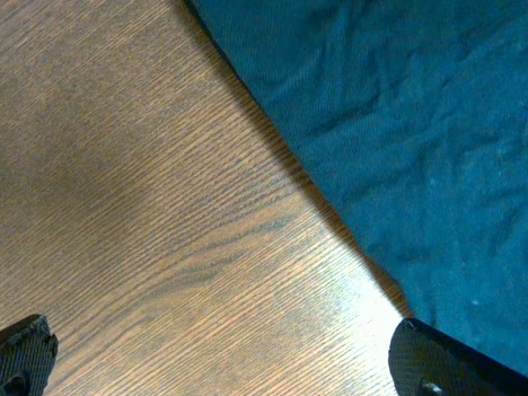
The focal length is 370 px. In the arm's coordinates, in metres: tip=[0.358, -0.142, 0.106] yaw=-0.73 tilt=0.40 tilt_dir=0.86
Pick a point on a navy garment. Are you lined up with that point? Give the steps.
Navy garment: at (419, 94)
Spot straight below the gripper: (223, 256)
Gap right in the picture: about 0.099 m
Gap up in the picture: about 0.087 m
Picture right, in the arm's axes = (cos(yaw), sin(yaw)) = (cos(-0.73), sin(-0.73)) = (0.745, -0.667)
Picture up, in the arm's axes = (-sin(yaw), cos(yaw)) = (0.667, 0.745)
Move = gap right * picture right + gap up * picture up = 0.099 * (0.745, -0.667) + 0.087 * (0.667, 0.745) = (0.132, -0.001) m
Goal = tip + move = (0.358, -0.142) + (0.132, -0.001) = (0.490, -0.143) m
Distance to move = sqrt(0.132^2 + (-0.001)^2) = 0.132 m
Lined up (within 0.02 m)? 0.132 >= 0.02, so no
